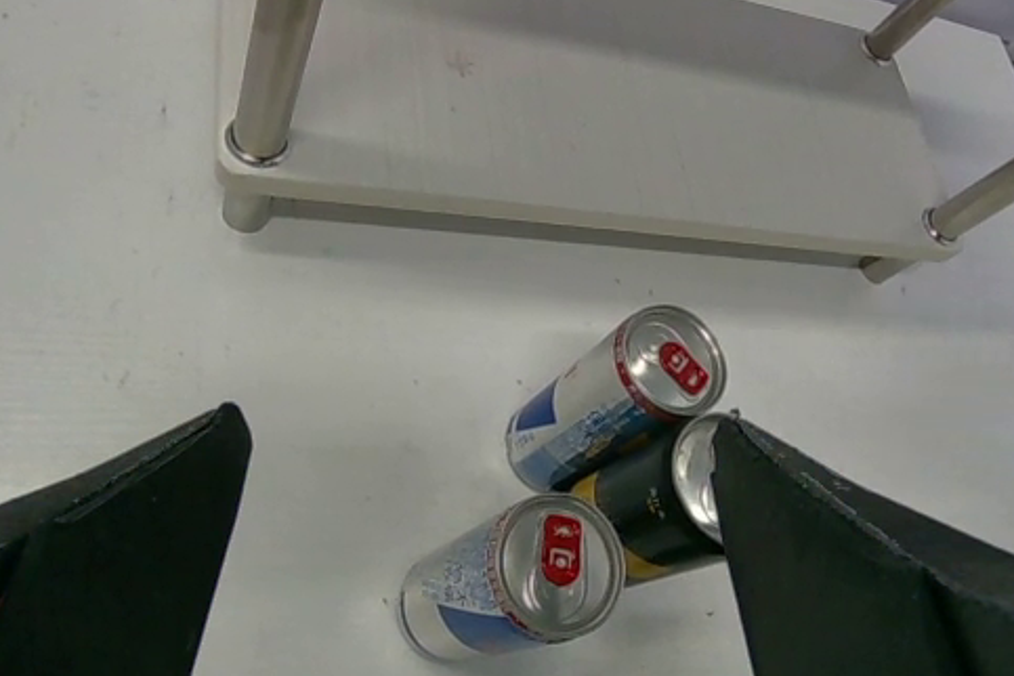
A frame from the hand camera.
Input: I'm about to grab one of the cans. How wide is it (centimetres)? Return JSON.
Output: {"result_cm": 4.6}
Input: Let me know the depth of the cans. Measure in centimetres. Return JSON.
Output: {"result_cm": 29.4}
